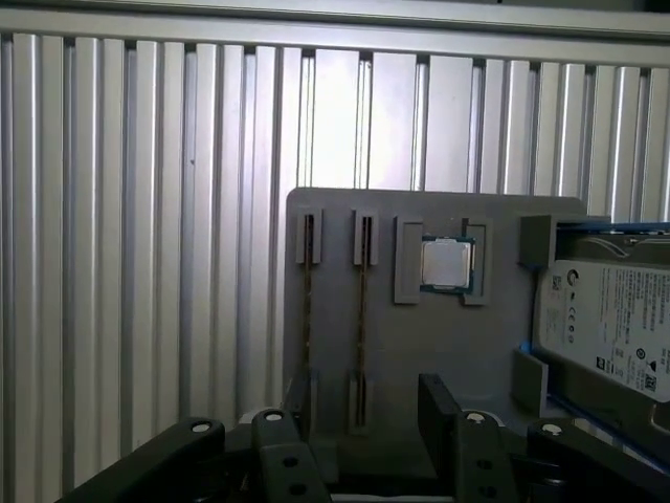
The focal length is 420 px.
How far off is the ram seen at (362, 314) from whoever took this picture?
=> 27.8 cm
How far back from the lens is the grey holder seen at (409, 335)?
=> 28.3 cm
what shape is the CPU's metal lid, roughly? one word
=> square
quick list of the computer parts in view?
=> two RAM sticks, a CPU, a hard drive
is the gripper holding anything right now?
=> No, the jaws are open with nothing gripped between them.
